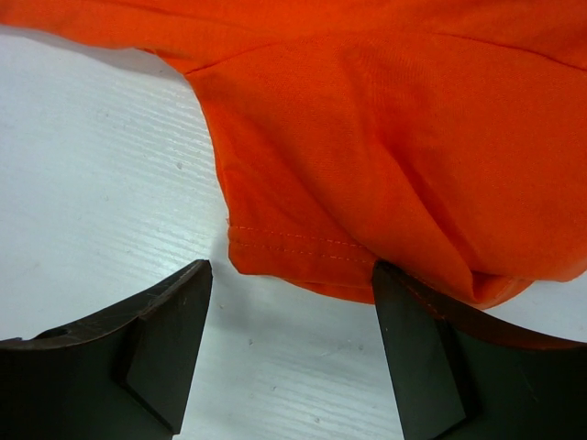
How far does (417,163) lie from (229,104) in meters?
0.075

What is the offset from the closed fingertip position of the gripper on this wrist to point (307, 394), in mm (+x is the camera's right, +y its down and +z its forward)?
(8, 60, 17)

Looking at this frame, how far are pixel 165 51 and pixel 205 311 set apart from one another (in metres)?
0.102

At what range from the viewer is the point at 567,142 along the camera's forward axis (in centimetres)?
13.4

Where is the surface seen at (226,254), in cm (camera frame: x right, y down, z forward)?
(-2.8, 1.6, 15.6)

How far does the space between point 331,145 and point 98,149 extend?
99 mm

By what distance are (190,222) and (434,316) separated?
0.107m

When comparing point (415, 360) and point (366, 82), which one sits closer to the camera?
point (415, 360)

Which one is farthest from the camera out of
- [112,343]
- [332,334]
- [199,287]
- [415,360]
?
[332,334]

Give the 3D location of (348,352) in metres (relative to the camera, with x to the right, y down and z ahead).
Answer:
(0.026, 0.060, 0.160)

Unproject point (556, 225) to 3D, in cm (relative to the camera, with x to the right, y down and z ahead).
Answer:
(9.8, 0.3, 13.1)

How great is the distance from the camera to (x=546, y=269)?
133 mm

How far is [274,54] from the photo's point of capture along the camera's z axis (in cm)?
13.3

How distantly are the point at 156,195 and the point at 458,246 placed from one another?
0.124m

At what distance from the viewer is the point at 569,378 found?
45 millimetres

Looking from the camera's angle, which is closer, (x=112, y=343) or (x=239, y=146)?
(x=112, y=343)

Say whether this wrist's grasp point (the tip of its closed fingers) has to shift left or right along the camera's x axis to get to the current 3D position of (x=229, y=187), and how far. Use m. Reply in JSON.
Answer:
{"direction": "left", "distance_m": 0.024}

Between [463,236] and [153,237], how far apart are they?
0.127m

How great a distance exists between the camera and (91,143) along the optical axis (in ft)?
0.502

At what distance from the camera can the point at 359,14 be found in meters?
0.134

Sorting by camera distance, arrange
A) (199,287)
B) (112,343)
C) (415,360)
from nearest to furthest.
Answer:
1. (112,343)
2. (415,360)
3. (199,287)

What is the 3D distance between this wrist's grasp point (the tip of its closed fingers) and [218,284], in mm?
34

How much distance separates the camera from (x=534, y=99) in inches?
5.25

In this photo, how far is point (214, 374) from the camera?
0.549 feet

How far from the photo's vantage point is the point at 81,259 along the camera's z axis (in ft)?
0.534

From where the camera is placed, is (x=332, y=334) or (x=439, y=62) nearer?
(x=439, y=62)

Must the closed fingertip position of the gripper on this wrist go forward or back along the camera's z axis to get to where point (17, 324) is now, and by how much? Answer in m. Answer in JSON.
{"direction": "forward", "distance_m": 0.022}
